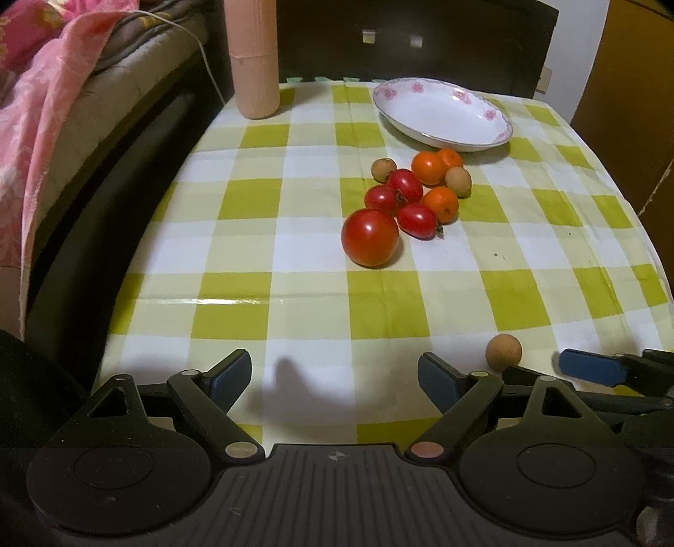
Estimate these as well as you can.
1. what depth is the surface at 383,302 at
22.1 cm.
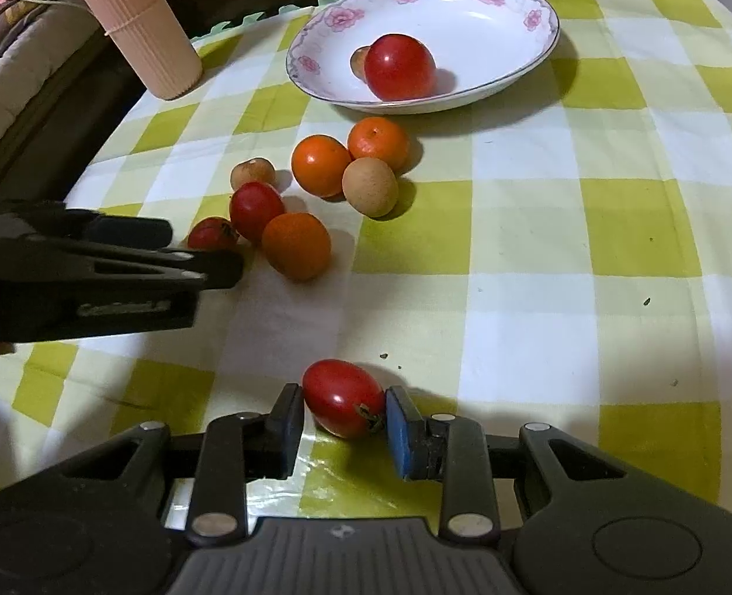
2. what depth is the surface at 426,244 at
20.1 cm.
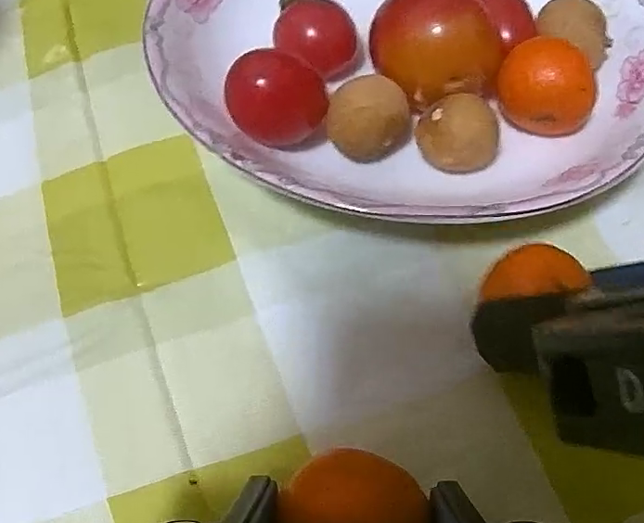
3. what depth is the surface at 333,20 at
22.1 cm.
